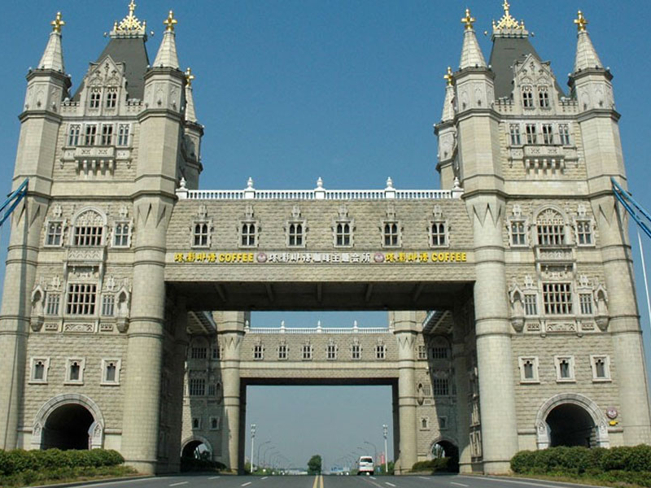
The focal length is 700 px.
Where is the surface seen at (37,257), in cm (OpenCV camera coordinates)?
(-1871, 87, 4546)

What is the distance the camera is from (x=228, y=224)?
46751 mm

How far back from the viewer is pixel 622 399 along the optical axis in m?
42.1

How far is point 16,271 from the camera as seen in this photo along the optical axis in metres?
44.5

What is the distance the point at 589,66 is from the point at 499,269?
16.1 metres

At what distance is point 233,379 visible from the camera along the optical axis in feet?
255

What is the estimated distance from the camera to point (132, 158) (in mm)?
47469

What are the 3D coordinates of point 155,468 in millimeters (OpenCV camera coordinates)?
(-10424, 13828, 43006)

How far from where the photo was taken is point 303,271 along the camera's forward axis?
45.5 m

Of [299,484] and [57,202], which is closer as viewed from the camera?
[299,484]

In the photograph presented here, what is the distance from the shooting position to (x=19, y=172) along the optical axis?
46.6 metres

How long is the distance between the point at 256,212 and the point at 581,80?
955 inches

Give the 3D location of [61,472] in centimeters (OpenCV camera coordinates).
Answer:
(-1223, 1057, 3246)

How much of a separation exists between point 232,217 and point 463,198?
15586mm

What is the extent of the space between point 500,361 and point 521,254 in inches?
284

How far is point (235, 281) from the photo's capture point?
4524 centimetres

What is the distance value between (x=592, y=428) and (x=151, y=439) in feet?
88.2

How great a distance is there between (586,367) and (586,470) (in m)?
10.6

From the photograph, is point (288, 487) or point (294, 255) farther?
point (294, 255)

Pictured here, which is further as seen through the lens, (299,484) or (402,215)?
(402,215)

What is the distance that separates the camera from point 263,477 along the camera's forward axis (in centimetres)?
4338
